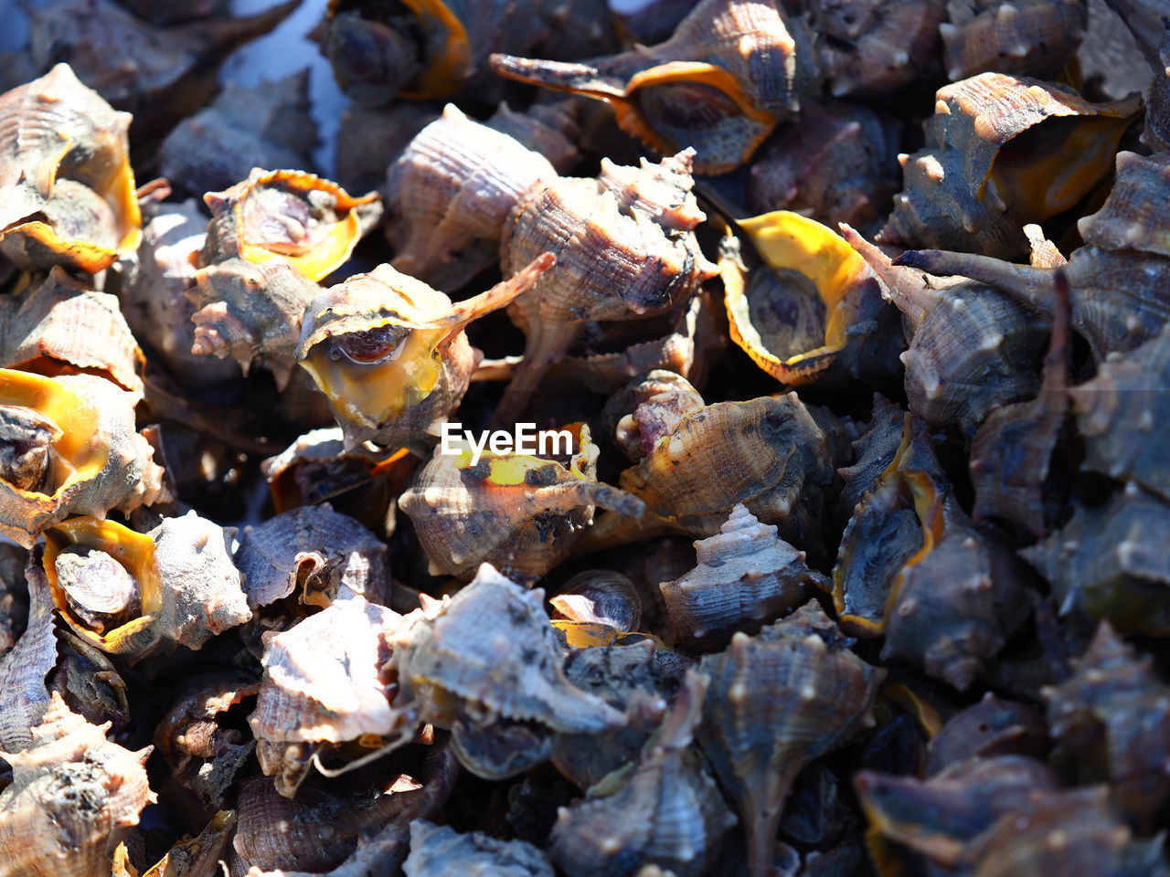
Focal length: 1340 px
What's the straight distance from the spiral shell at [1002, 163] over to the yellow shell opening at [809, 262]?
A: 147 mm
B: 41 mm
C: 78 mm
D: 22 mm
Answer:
B
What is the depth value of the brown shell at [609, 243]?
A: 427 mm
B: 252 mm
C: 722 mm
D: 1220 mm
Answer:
B
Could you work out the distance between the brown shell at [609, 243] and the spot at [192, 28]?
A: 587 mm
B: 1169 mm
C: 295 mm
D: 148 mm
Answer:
D
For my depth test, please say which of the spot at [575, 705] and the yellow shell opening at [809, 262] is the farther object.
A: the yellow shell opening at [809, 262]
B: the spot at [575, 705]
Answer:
A
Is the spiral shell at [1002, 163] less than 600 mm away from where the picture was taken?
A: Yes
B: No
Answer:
A
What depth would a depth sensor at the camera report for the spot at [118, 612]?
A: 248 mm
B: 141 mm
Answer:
A
